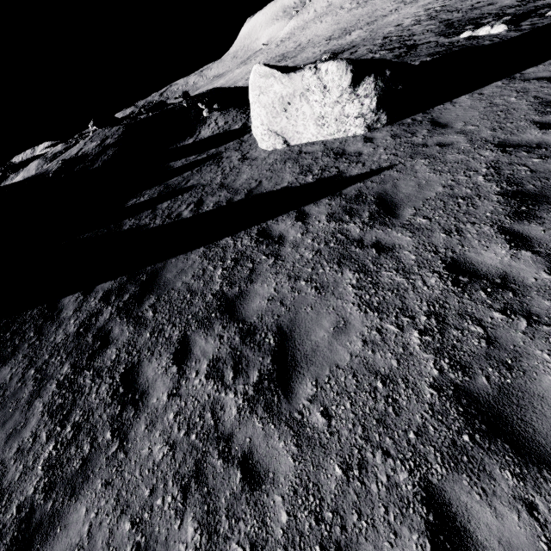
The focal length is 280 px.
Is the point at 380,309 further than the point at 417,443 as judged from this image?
Yes

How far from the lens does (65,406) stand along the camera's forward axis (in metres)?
4.84

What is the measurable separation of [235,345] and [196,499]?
204cm

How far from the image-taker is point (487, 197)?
17.1 feet

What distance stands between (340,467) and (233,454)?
1328mm

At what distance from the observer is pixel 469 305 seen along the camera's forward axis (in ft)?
12.7

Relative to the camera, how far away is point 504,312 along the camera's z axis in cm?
363

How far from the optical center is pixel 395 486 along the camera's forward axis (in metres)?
2.78

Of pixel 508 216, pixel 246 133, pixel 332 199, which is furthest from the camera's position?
pixel 246 133

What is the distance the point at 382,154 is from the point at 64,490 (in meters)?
9.56

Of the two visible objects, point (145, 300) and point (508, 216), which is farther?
point (145, 300)

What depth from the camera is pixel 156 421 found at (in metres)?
4.14

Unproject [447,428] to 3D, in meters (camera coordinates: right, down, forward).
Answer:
(1.86, 1.65, 2.98)

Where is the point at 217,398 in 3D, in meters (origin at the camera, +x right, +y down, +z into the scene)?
(-0.86, 1.82, 4.09)

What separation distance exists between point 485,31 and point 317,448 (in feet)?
64.7

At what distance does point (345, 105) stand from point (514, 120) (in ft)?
14.4

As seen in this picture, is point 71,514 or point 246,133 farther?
point 246,133

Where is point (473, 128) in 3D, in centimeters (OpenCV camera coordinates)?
(516, -382, 716)

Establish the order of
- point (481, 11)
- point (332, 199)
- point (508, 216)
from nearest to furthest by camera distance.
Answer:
1. point (508, 216)
2. point (332, 199)
3. point (481, 11)

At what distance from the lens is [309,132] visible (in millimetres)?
9922

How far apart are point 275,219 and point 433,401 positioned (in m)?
5.18

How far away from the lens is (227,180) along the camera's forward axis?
1004 cm

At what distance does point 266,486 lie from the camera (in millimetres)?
3131
